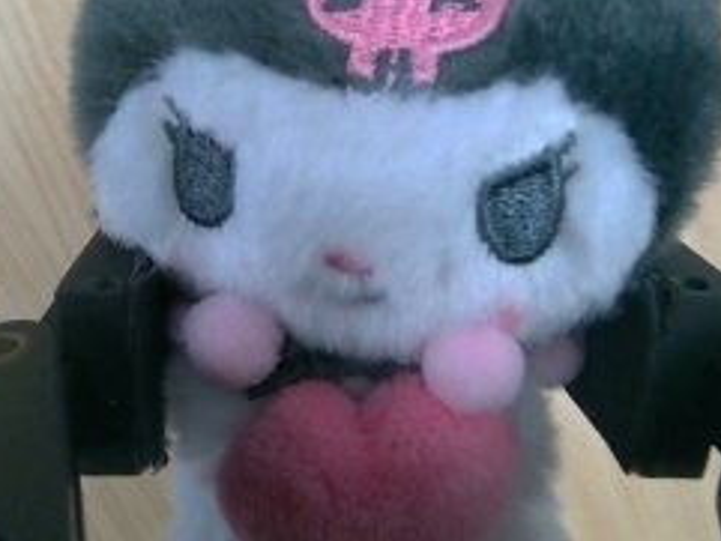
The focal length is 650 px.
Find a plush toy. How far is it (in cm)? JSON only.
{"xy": [408, 76], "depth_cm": 6.4}
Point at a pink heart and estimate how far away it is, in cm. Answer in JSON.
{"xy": [384, 467], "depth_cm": 6.6}
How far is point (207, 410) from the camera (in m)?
0.077
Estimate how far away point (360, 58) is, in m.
0.064
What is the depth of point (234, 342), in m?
0.073
